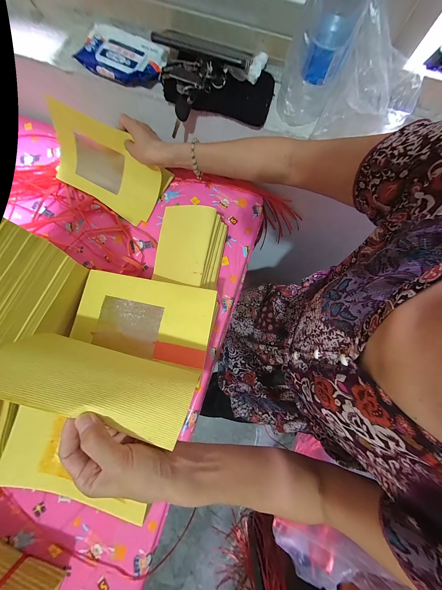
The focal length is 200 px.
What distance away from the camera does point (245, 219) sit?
48.4 cm

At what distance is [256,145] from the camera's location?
13.11 inches

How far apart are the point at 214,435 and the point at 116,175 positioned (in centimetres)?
122.0

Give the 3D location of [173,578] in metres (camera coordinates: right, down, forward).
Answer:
(-0.220, 1.324, 0.915)

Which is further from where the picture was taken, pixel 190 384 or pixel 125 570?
pixel 125 570

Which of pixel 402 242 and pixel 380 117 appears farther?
pixel 380 117

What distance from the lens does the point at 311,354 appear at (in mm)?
286

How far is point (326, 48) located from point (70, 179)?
21.44 inches

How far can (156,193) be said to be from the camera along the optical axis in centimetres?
45.4

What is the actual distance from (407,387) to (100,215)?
2.042ft

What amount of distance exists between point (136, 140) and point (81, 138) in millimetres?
160

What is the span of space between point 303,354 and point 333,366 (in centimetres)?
7.0

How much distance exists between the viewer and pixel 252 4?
313 mm

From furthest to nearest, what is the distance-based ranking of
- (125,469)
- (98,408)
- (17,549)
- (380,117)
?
(17,549) → (380,117) → (98,408) → (125,469)

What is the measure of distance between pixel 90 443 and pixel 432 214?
37.4 centimetres

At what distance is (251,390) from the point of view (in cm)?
53.2

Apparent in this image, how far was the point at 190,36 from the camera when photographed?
1.218 feet

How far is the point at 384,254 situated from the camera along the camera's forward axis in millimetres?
205

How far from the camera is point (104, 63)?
38.1 centimetres

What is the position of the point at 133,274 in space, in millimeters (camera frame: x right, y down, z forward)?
(-199, -47, 447)

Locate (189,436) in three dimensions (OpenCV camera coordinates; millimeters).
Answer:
(-64, 284, 394)

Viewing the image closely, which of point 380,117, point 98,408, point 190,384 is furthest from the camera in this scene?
point 380,117

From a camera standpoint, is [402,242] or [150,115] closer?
[402,242]
